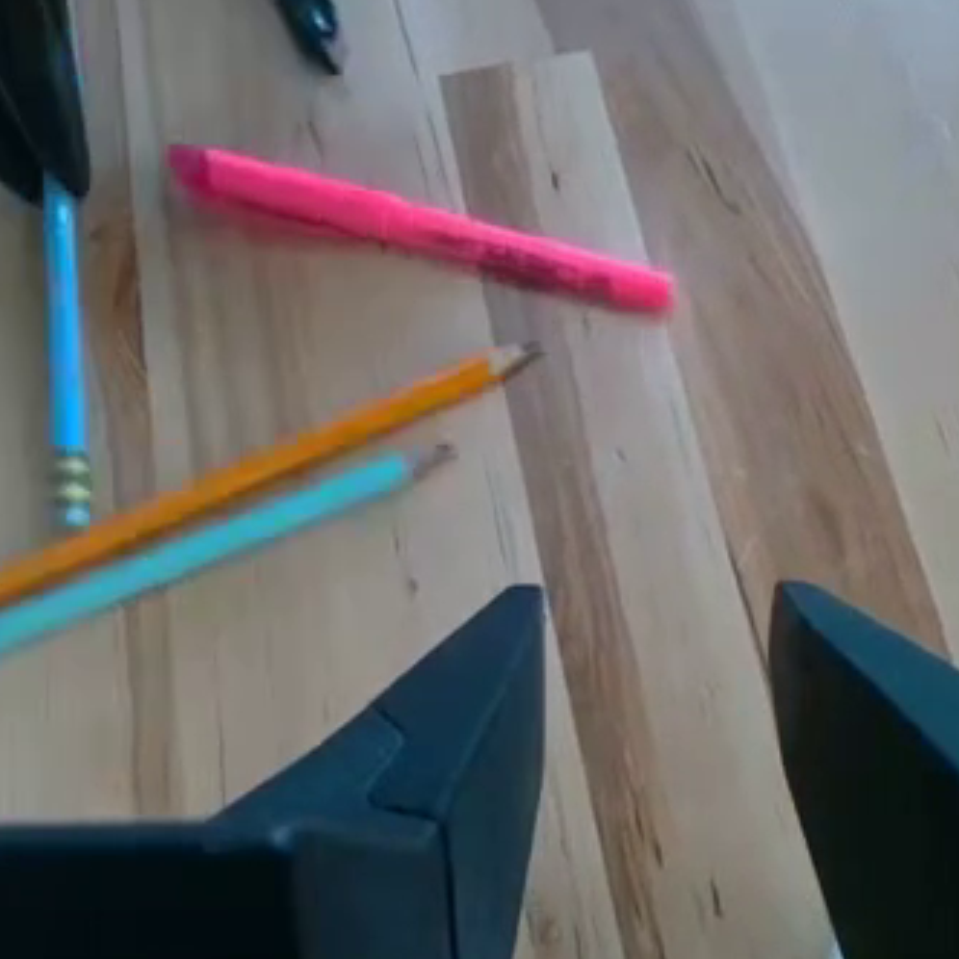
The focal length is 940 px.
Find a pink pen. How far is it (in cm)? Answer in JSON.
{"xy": [316, 200], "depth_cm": 24.7}
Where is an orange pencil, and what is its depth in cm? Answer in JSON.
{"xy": [168, 512], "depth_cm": 22.6}
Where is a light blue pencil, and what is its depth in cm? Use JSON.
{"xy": [73, 489], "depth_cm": 22.8}
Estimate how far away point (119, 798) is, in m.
0.207
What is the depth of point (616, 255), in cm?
24.8
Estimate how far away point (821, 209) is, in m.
0.253
